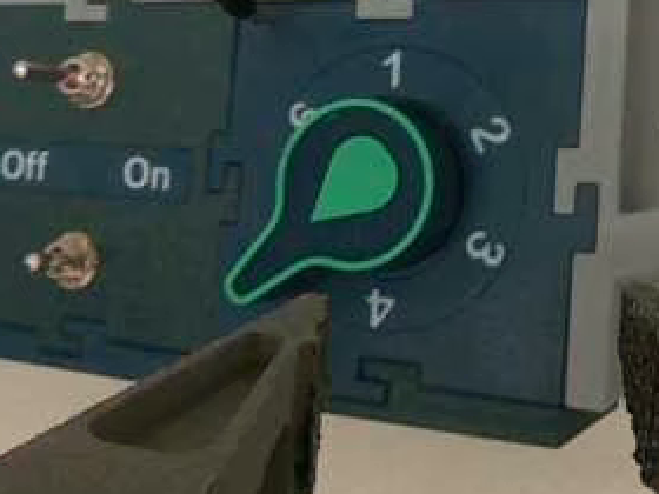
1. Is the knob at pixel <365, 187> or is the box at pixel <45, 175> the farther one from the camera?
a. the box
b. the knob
a. the box
